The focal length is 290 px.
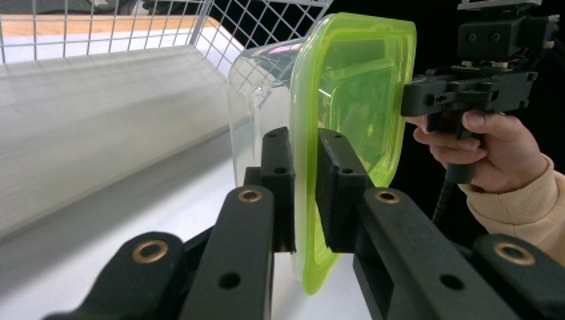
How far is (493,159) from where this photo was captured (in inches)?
11.41

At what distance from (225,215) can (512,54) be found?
1.020 ft

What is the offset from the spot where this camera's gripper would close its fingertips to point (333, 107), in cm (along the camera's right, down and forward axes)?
(2.7, -2.8, 6.9)

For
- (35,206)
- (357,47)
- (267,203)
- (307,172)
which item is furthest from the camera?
(35,206)

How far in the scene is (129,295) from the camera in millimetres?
49

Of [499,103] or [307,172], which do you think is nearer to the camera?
[307,172]

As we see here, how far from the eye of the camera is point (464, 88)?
0.242m

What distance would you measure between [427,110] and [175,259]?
0.234 meters

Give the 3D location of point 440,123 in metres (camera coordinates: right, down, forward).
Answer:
(0.155, -0.036, 0.283)

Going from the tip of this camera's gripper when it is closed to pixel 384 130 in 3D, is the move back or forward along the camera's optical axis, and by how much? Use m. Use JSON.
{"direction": "forward", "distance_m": 0.111}

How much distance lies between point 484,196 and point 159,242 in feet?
1.158

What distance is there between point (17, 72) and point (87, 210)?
16.8 centimetres

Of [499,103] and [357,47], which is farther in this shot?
[499,103]

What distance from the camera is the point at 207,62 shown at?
1.627ft

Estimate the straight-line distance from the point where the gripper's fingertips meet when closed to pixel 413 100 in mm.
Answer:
164

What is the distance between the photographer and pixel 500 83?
23.8 cm

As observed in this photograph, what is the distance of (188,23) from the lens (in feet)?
1.570

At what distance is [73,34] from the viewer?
14.51 inches

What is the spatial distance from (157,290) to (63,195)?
252mm

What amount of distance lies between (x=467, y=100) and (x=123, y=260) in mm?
273

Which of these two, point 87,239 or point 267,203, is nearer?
point 267,203

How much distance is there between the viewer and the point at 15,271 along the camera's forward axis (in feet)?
0.655

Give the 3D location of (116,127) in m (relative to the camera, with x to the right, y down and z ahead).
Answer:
(-0.181, -0.036, 0.313)

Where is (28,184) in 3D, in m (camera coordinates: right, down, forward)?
(-0.205, 0.020, 0.232)

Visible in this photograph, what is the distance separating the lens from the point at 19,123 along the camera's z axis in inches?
10.13

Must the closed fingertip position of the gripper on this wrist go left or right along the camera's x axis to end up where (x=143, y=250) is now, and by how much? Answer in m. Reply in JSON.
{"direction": "left", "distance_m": 0.033}

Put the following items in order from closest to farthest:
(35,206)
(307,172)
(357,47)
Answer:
(307,172)
(357,47)
(35,206)
